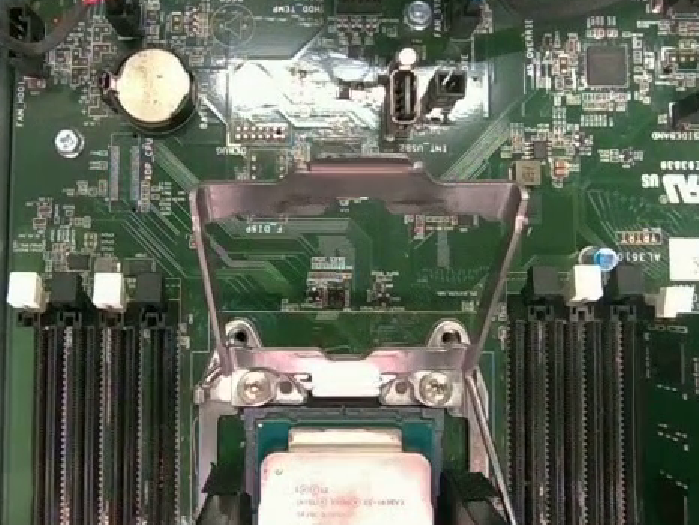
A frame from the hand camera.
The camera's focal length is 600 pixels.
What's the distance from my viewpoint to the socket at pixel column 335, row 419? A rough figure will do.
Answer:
The socket at pixel column 335, row 419 sits about 15 cm away.
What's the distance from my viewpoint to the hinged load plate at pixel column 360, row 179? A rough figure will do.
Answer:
The hinged load plate at pixel column 360, row 179 sits about 11 cm away.
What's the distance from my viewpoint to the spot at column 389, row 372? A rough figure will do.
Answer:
The spot at column 389, row 372 sits about 15 cm away.
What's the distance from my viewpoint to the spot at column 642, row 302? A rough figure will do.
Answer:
The spot at column 642, row 302 sits about 15 cm away.
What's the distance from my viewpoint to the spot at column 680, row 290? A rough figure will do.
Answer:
The spot at column 680, row 290 sits about 14 cm away.
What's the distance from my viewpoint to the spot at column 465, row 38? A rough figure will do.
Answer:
The spot at column 465, row 38 sits about 16 cm away.
